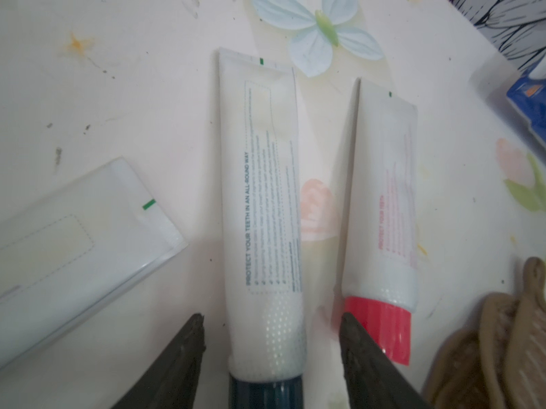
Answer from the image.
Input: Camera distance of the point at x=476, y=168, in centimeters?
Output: The point at x=476, y=168 sits about 17.5 centimeters away.
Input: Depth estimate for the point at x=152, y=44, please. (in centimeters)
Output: 12.7 centimeters or so.
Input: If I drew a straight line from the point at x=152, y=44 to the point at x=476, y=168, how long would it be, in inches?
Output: Approximately 9.3 inches.
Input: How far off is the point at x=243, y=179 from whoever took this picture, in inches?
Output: Around 4.1 inches.
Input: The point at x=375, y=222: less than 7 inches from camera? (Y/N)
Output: Y
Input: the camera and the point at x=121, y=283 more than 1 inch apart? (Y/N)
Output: Y
